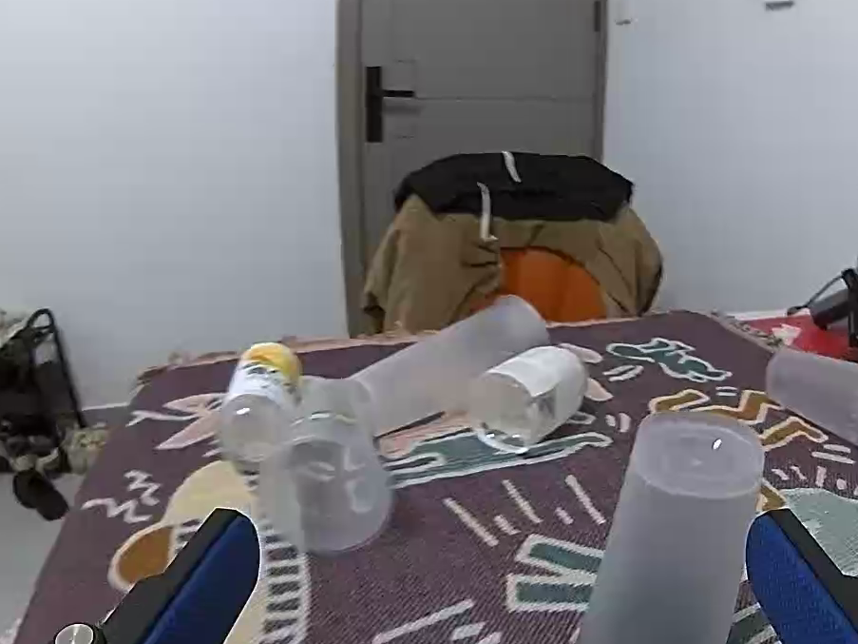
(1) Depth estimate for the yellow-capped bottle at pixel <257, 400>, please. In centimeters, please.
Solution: 43.1 cm
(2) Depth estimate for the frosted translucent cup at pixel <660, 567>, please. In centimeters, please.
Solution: 20.8 cm
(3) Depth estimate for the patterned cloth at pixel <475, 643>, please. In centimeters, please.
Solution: 29.5 cm
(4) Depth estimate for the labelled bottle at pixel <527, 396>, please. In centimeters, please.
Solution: 45.1 cm
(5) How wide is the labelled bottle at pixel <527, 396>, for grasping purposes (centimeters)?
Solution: 7.3 cm
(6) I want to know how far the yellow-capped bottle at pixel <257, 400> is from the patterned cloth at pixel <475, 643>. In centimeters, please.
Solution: 25.4 cm
